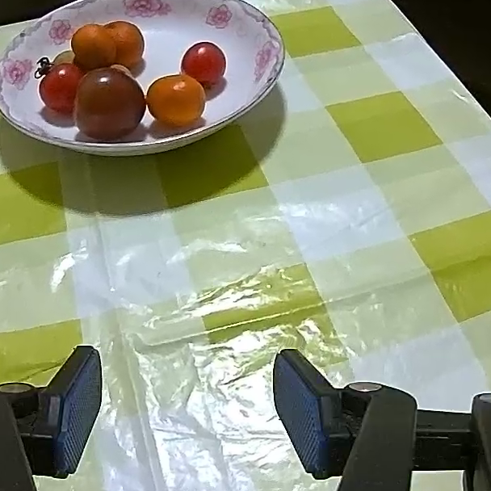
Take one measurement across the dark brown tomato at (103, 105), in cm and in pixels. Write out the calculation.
Physical size ≈ 4.1 cm
Edges: (73, 112), (144, 96)
Size in the image = √((144 − 73)² + (112 − 96)²) = 73 px
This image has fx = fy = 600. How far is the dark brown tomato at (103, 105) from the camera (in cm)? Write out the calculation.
Depth = focal length × physical size ÷ size in the image = 600 × 4.1 ÷ 73 = 33.7 cm
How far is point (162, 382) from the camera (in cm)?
24.9
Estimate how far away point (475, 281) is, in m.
0.269
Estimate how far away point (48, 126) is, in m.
0.354
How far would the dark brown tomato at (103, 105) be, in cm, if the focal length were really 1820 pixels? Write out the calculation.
Depth = focal length × physical size ÷ size in the image = 1820 × 4.1 ÷ 73 = 102.2 cm
